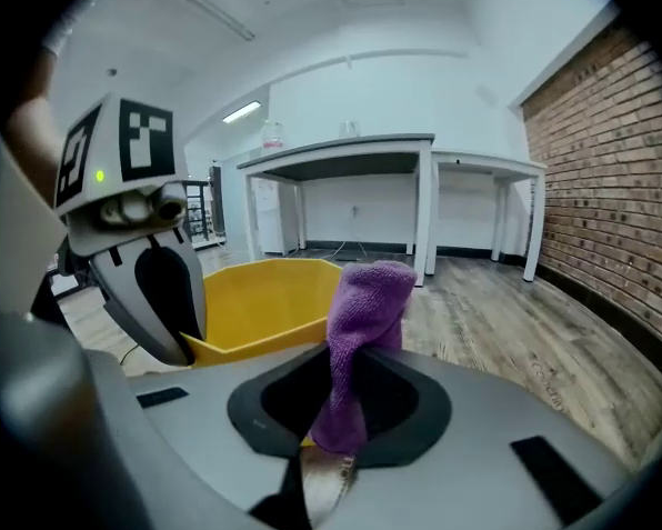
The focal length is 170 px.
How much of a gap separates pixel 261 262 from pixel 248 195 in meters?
0.994

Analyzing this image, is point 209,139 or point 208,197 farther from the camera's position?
point 209,139

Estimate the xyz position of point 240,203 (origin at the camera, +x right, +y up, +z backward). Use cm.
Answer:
(-156.1, 103.4, -260.8)

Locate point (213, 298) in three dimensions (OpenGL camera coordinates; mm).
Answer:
(-195, -56, -249)

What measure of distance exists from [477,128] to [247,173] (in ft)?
6.197

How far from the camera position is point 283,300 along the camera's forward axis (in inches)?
12.68

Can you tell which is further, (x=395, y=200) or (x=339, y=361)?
(x=395, y=200)

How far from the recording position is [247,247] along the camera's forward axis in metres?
2.103

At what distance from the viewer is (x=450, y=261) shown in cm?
118.7

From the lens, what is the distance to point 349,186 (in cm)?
147.4

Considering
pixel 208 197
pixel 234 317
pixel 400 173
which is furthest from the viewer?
pixel 208 197

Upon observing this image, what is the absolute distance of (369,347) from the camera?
0.313 ft

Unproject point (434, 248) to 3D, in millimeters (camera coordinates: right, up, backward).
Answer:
(629, 99, -906)

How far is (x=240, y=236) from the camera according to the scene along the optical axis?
2.738 meters

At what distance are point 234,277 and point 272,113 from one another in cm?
221.3

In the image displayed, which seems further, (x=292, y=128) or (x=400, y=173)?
(x=292, y=128)

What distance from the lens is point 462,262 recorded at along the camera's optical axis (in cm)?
115.7

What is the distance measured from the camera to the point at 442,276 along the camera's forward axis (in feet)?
3.032

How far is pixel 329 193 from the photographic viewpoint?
1.568 metres

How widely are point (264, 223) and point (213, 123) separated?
3018 millimetres

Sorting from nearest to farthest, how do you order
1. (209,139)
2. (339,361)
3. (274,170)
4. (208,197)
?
(339,361) < (274,170) < (208,197) < (209,139)

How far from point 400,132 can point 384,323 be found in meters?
1.680

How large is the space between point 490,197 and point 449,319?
1.308 meters
